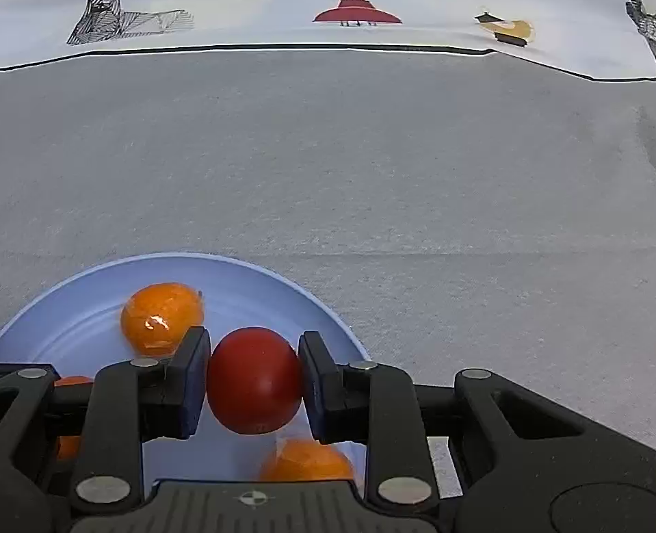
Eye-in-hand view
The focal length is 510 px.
What is the depth value of point x=515, y=176 in inches? Answer: 13.2
What's the depth to point x=259, y=280 in inches? Answer: 9.9
Give me the range from the camera to point x=88, y=322. Answer in inches. Answer: 9.5
Looking at this photo, would you say point x=87, y=335 is nearer to the camera than point x=269, y=143? Write 1 for yes and 0 for no. Answer: 1
Distance, point x=88, y=322 to point x=259, y=280 in inches? Answer: 3.6
How far from the camera would you say point x=109, y=305 is in inches? Answer: 9.7
How far does the camera sit from point x=113, y=76 in inches? Answer: 14.7
For the log: distance between point x=109, y=305 and point x=269, y=143 in inches? Answer: 6.2
